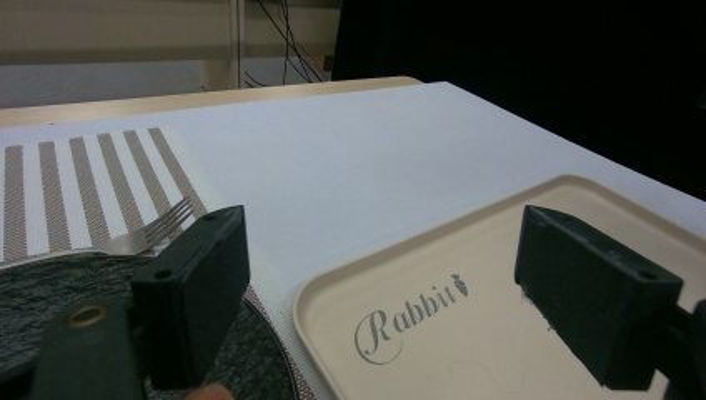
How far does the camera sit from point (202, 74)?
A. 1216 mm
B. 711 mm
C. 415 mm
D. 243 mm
A
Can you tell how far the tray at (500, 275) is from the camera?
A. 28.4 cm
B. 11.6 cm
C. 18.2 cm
A
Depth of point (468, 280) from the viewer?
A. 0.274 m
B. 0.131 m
A
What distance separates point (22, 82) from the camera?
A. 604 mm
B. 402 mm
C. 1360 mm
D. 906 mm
D
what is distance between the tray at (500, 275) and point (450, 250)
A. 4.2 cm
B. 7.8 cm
A
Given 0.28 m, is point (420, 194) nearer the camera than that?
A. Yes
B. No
B
